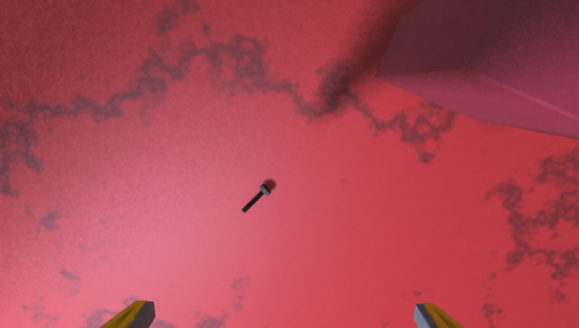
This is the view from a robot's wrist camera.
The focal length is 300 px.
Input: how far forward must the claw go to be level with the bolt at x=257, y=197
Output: 8.7 cm
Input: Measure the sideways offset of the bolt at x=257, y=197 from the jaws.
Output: Left by 1.7 cm
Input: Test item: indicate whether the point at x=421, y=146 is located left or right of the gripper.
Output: Right
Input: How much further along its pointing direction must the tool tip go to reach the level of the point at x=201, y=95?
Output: 9.0 cm
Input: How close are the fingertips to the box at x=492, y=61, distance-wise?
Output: 8.8 cm
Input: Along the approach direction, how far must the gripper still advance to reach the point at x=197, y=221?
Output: 9.3 cm
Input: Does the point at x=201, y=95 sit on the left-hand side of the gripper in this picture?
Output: Yes
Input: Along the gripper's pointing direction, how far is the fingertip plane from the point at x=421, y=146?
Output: 8.9 cm
